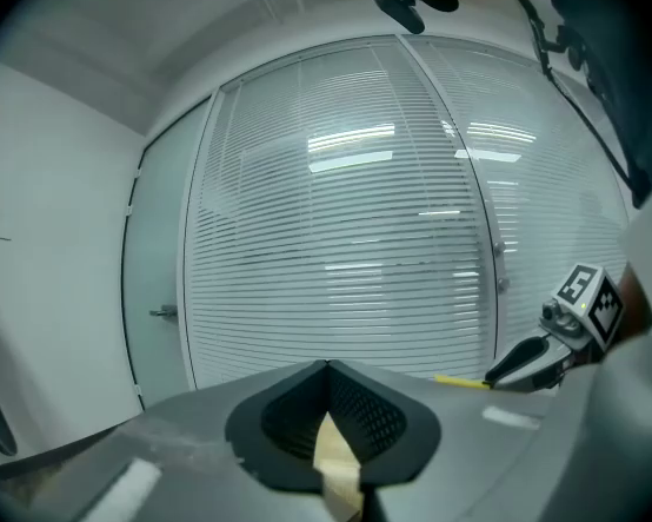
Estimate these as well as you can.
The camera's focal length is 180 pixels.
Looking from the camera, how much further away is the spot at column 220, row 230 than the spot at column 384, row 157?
Approximately 10.2 cm
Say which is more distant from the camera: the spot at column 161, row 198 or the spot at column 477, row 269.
The spot at column 161, row 198
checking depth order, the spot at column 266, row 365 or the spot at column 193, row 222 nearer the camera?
The spot at column 266, row 365
